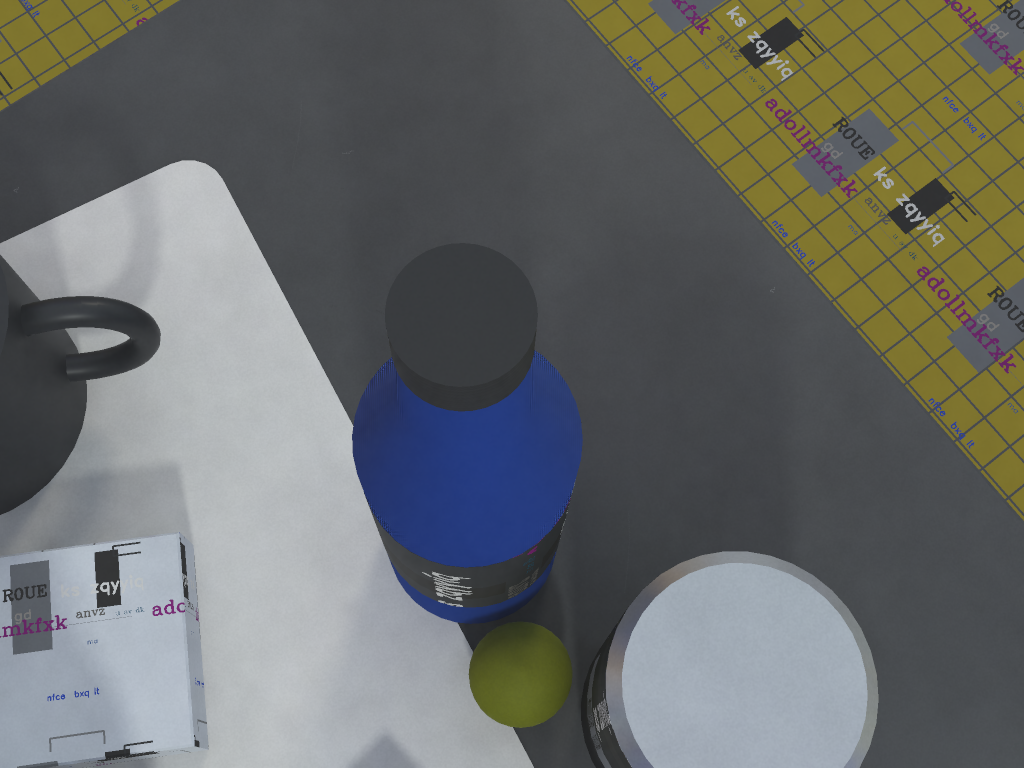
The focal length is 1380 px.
**Question:** How far is the mug at column 54, row 377 located from the bottle at column 467, row 437?
**Answer:** 0.22 metres.

**Question:** width of the ball at column 520, row 674?
**Answer:** 0.03 metres.

**Question:** How far off is the ball at column 520, row 674 from whoever took this picture?
**Answer:** 0.44 metres.

**Question:** As seen in the photo, which lies farther from the camera: the bottle at column 467, row 437 or the mug at column 54, row 377?
**Answer:** The mug.

